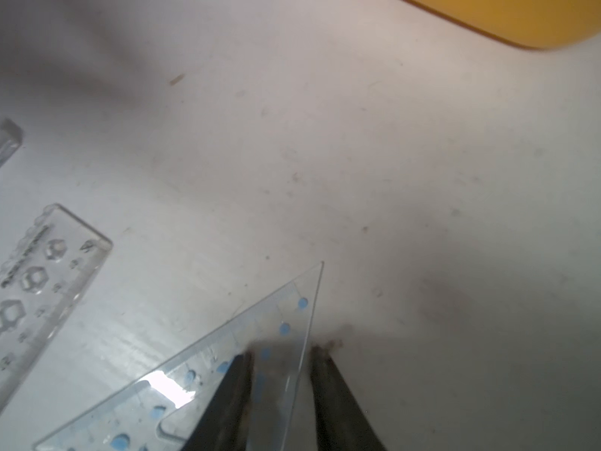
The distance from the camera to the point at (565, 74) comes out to 5.3 inches.
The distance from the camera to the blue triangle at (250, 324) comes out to 3.8 inches.
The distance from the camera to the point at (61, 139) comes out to 3.7 inches.
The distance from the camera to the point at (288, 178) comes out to 4.2 inches.
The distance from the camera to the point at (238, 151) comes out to 4.1 inches.
